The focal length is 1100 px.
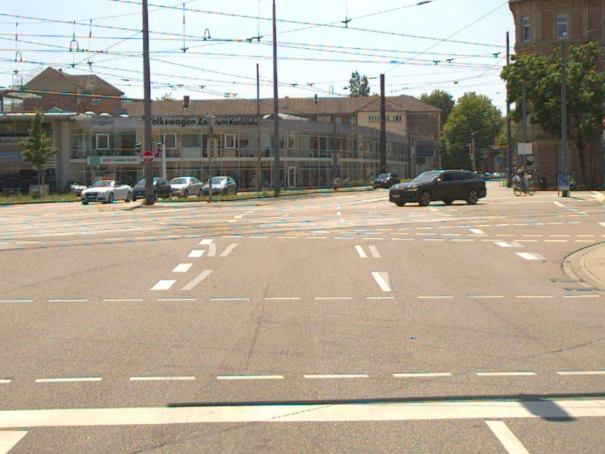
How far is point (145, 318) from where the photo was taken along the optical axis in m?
12.3

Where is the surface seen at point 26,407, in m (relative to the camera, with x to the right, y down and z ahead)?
(-1.88, 1.17, 7.50)

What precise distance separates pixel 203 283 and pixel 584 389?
9.06 meters

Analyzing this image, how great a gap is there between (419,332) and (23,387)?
4.49 m

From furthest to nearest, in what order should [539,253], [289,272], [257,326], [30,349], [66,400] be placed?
[539,253], [289,272], [257,326], [30,349], [66,400]

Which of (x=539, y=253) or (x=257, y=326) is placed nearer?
(x=257, y=326)

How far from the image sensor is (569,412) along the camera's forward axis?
7.46m

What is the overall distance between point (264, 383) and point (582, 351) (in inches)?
133

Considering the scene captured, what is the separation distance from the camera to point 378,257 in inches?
844

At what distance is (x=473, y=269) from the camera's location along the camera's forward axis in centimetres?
1908

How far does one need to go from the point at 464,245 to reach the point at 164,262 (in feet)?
24.4

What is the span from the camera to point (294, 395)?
25.9 feet

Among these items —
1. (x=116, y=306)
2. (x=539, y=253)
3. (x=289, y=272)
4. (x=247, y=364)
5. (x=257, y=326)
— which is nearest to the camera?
(x=247, y=364)

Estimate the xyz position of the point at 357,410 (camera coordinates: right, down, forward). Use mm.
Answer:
(371, 1182, 7472)

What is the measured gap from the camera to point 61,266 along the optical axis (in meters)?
19.2

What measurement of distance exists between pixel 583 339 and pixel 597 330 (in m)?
0.71

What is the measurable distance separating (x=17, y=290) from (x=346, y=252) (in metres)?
8.80

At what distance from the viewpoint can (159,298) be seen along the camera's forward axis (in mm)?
14634

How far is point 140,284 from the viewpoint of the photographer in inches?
654

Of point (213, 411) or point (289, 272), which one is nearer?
point (213, 411)

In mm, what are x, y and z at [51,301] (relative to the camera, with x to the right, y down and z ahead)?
(-3241, 916, 14191)

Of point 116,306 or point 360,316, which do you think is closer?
point 360,316

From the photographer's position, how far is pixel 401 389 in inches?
319
